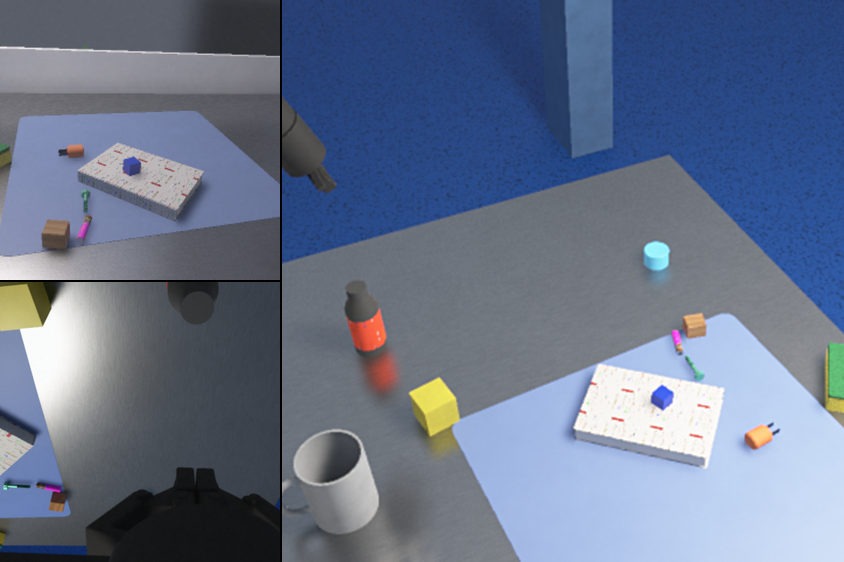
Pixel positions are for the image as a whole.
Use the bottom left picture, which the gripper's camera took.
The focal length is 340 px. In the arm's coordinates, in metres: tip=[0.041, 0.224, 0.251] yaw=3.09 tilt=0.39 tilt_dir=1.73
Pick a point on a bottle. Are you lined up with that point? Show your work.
Bottle: at (193, 299)
Going straight down, the gripper lands at: (170, 291)
Gap right in the image ≈ 0.018 m
Gap up in the image ≈ 0.006 m (measured parallel to the ground, though from here the point appears below the landing spot)
Image right, in the arm's axes = (cos(yaw), sin(yaw)) = (cos(3.09), sin(3.09)) = (-0.999, 0.052)
Image up, in the arm's axes = (-sin(yaw), cos(yaw)) = (-0.052, -0.999)
Move = gap right * image right + gap up * image up = 0.018 * (-0.999, 0.052) + 0.006 * (-0.052, -0.999) = (-0.018, -0.005) m
Target = tip + move = (0.041, 0.224) + (-0.018, -0.005) = (0.023, 0.219) m
Length of the move = sqrt((-0.018)^2 + (-0.005)^2) = 0.019 m
Lined up (within 0.02 m)? 0.019 < 0.02, so yes
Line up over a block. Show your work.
Block: at (17, 304)
Going straight down, the gripper lands at: (170, 291)
Gap right in the image ≈ -0.160 m
Gap up in the image ≈ -0.032 m
Image right, in the arm's axes = (cos(yaw), sin(yaw)) = (cos(3.09), sin(3.09)) = (-0.999, 0.052)
Image up, in the arm's axes = (-sin(yaw), cos(yaw)) = (-0.052, -0.999)
Move = gap right * image right + gap up * image up = -0.160 * (-0.999, 0.052) + (-0.032) * (-0.052, -0.999) = (0.162, 0.024) m
Target = tip + move = (0.041, 0.224) + (0.162, 0.024) = (0.203, 0.248) m
Length of the move = sqrt(0.162^2 + 0.024^2) = 0.164 m
Lined up before the move (within 0.02 m)? 0.164 >= 0.02, so no
